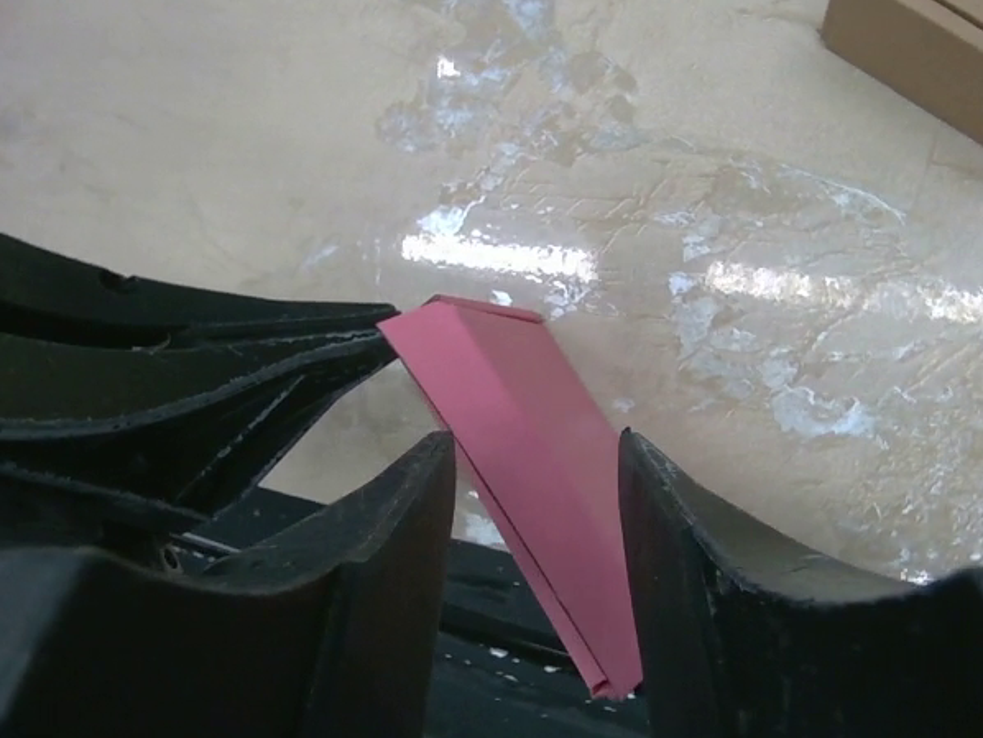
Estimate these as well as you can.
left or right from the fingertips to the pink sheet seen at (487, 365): left
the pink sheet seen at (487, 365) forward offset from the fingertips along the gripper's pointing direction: 44 mm
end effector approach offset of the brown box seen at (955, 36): 114 mm
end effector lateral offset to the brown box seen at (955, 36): right 124 mm
